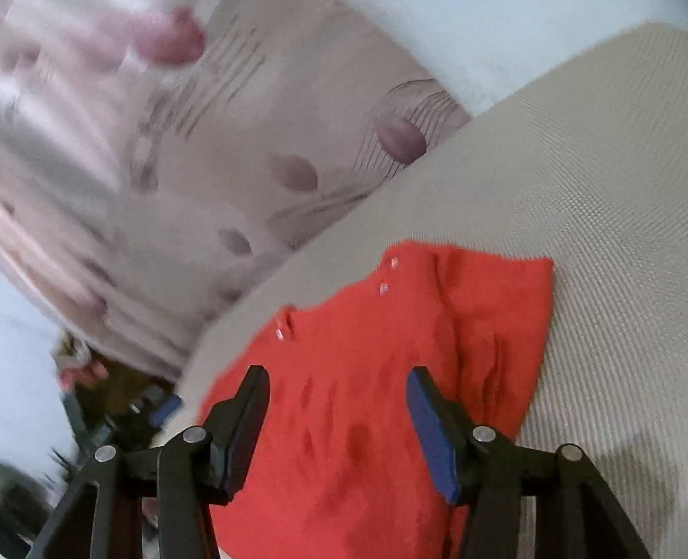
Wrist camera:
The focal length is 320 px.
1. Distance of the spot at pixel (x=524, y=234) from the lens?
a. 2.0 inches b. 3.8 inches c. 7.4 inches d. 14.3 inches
c. 7.4 inches
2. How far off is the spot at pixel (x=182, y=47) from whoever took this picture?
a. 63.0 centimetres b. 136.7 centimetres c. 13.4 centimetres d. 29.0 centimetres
d. 29.0 centimetres
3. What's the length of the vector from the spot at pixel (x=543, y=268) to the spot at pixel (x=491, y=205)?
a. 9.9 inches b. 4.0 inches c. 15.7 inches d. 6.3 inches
b. 4.0 inches
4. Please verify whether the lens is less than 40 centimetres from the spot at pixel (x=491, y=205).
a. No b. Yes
b. Yes
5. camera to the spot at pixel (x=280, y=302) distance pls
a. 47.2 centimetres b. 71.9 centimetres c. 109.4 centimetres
a. 47.2 centimetres
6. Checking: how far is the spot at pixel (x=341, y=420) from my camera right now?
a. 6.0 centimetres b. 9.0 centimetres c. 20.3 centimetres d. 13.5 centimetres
c. 20.3 centimetres
